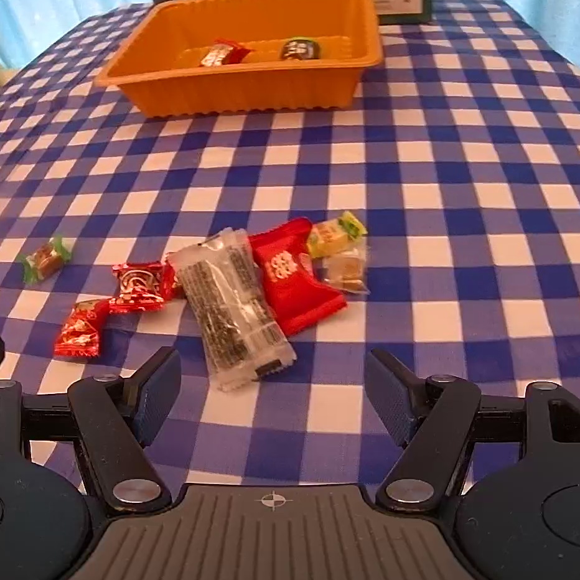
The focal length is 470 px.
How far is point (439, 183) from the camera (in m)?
0.337
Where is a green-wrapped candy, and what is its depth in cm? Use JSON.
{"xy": [47, 257], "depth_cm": 32.5}
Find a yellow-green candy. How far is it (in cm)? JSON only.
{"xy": [336, 235], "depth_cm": 29.9}
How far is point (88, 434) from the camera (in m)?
0.070
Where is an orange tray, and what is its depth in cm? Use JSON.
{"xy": [237, 95], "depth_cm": 42.5}
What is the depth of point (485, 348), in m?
0.237
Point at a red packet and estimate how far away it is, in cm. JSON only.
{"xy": [293, 279], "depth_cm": 26.4}
